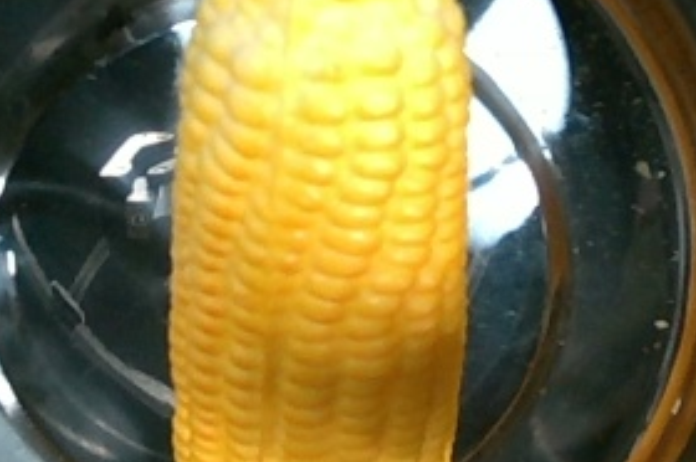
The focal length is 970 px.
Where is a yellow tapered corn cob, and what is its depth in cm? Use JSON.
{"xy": [321, 152], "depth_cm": 12.8}
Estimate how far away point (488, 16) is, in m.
0.204
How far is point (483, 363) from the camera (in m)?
0.230
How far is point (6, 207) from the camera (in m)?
0.215
